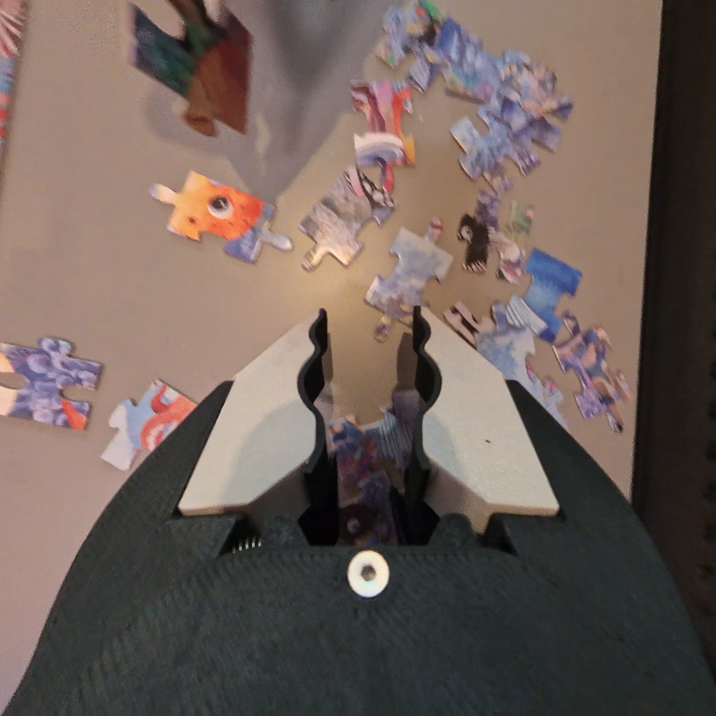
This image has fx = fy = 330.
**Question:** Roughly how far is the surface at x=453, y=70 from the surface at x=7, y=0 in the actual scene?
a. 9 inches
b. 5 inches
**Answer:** a

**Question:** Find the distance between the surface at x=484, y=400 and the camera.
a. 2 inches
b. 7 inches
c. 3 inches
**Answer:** c

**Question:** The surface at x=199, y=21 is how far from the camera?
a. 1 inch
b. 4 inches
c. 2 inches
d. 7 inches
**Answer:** b

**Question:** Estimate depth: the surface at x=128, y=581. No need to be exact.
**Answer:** 2 inches

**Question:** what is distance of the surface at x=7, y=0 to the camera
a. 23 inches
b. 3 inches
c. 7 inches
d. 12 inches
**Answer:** c

